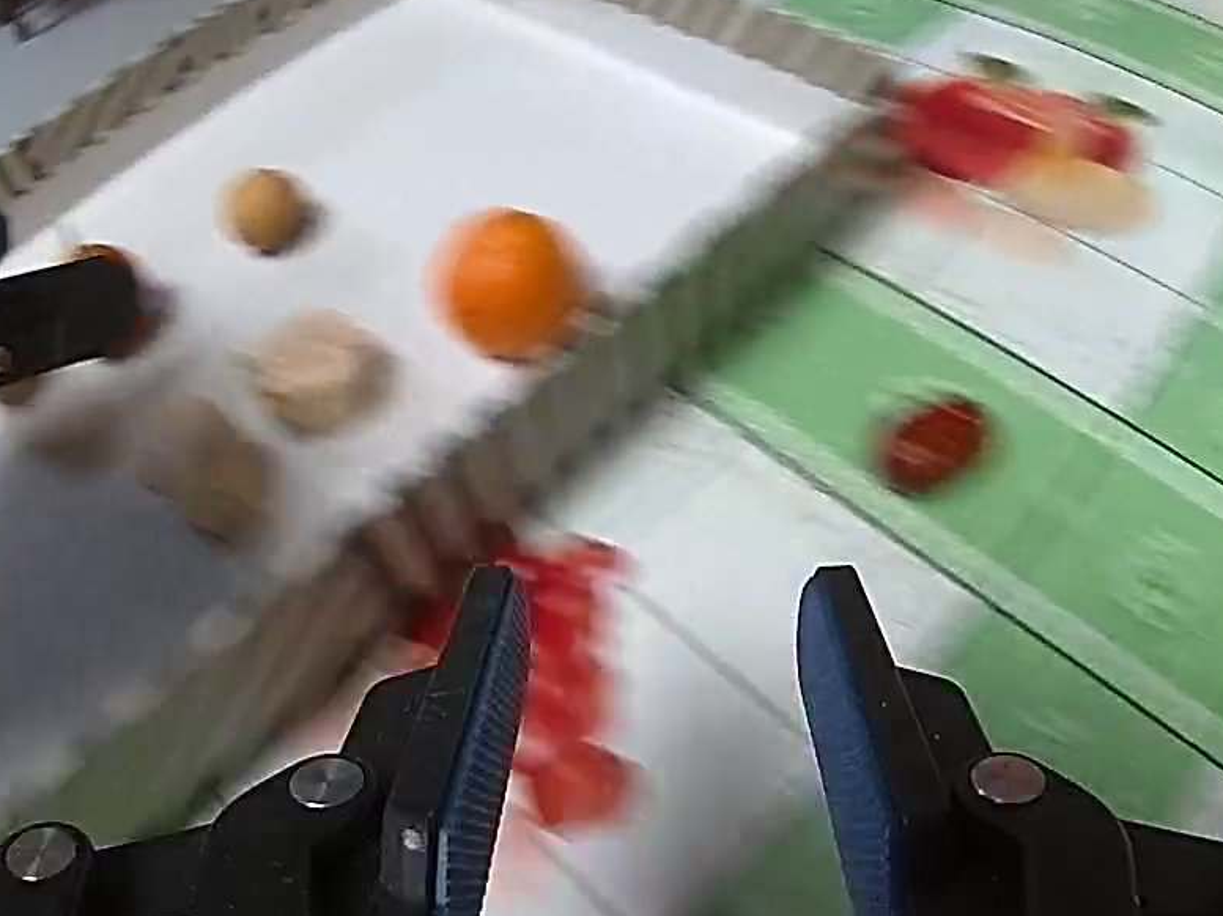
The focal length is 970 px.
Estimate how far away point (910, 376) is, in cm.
22.7
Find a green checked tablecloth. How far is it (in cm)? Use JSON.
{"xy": [1189, 211], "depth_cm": 25.0}
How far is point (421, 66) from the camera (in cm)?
33.1
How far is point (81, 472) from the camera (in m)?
0.23
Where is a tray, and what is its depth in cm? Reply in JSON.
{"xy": [575, 54], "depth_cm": 32.3}
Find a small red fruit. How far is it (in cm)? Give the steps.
Position in the image: (932, 438)
Endpoints: (877, 472), (988, 416)
Span in the image = √((988 − 877)² + (472 − 416)²) = 124 px
Physical span ≈ 2.7 cm
Depth = focal length × physical span / span in the image = 970 × 2.7 / 124 = 21.1 cm
